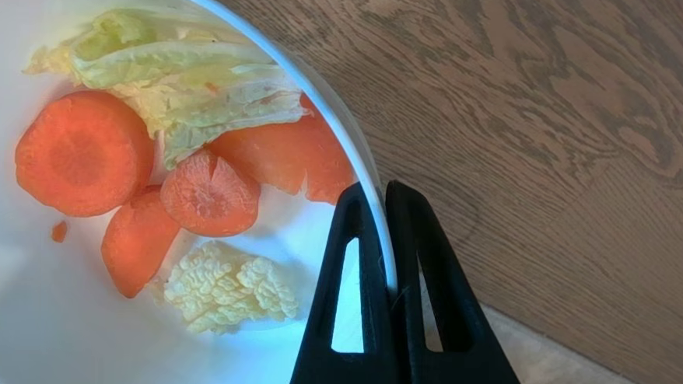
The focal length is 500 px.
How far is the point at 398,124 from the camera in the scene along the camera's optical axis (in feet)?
1.850

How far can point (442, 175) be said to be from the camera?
599 millimetres

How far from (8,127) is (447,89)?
18.52 inches

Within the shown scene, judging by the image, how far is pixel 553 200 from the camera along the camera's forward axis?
622 millimetres

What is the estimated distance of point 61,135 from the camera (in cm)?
13.6

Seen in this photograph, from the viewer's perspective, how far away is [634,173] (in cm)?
60.5

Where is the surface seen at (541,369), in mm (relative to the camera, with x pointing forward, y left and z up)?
(786, -319, -284)

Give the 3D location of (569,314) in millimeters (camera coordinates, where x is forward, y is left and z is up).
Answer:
(723, -334, -180)

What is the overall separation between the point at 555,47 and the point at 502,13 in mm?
70

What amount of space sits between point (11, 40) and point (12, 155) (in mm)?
35

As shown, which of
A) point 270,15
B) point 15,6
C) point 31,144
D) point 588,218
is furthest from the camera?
point 588,218

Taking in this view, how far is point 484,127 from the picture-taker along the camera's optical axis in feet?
1.868

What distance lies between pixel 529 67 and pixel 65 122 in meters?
0.496

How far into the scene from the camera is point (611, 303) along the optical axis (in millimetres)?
714

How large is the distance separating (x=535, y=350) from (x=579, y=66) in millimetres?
443

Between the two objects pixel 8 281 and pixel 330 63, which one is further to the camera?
pixel 330 63

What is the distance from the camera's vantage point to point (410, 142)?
0.576m

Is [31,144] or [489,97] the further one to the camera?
[489,97]

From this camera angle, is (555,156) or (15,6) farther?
(555,156)

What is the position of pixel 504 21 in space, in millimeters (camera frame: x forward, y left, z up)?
(510, -163, 170)

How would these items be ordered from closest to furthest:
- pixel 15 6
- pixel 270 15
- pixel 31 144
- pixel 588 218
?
pixel 15 6
pixel 31 144
pixel 270 15
pixel 588 218

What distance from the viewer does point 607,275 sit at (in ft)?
2.257
